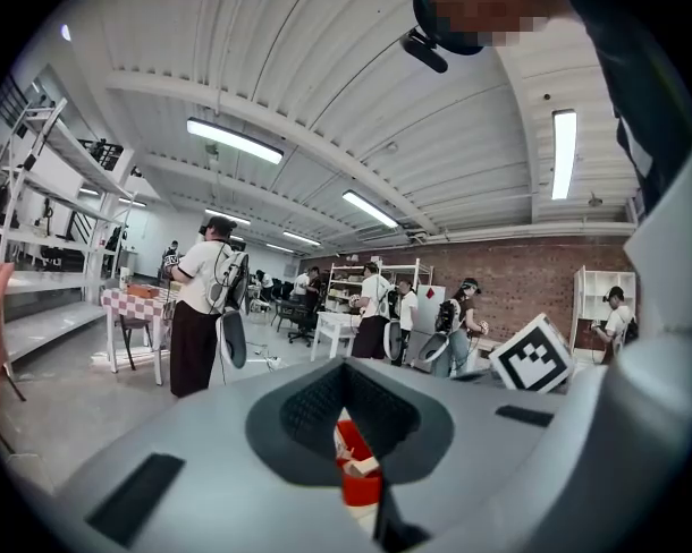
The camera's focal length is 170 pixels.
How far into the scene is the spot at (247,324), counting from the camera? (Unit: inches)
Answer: 124
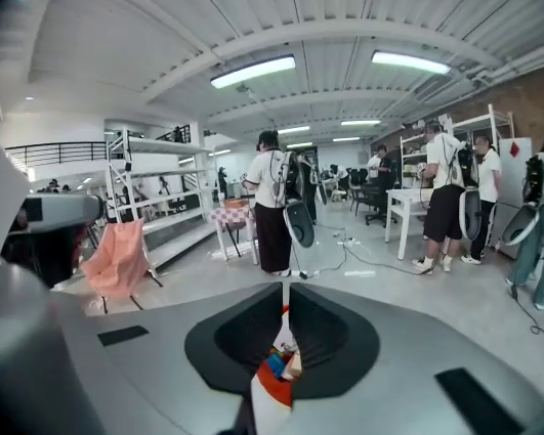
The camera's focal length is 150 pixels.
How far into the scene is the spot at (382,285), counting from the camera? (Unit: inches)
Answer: 46
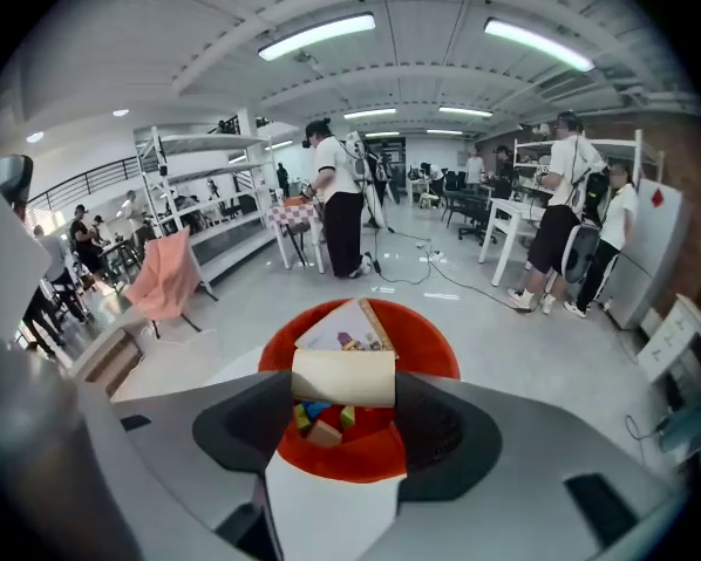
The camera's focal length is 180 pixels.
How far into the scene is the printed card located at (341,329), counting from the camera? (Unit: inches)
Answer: 8
